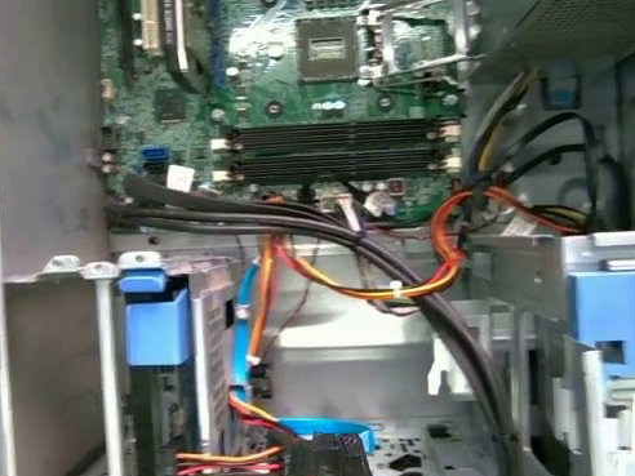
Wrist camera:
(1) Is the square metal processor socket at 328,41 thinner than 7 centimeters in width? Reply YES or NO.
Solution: YES
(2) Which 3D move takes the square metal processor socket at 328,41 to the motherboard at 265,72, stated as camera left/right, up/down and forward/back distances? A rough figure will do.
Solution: Left 4 centimeters, down 2 centimeters and forward 1 centimeter
